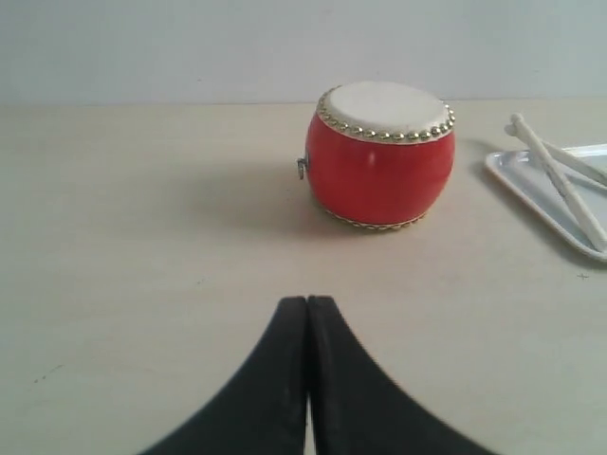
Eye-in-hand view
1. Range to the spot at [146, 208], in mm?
~451 mm.
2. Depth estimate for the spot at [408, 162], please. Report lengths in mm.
~383 mm.
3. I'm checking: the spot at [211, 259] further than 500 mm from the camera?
No.
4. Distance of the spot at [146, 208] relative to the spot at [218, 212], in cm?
~7.0 cm.
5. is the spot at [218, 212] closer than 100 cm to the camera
Yes.
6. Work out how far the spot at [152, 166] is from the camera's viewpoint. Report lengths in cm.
~51.7 cm.
